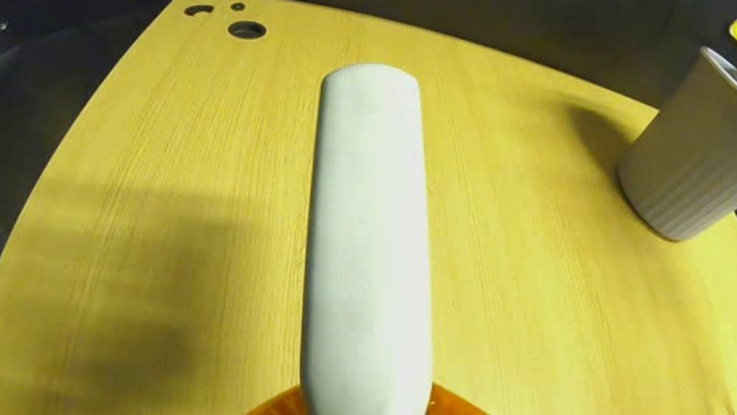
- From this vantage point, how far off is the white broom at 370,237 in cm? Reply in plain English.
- Roughly 11.5 cm.
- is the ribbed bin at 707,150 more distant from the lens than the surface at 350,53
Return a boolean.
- False
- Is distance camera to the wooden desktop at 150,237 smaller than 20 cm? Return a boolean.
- False
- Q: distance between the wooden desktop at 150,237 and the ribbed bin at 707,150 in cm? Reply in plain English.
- I'd say 59.1 cm.
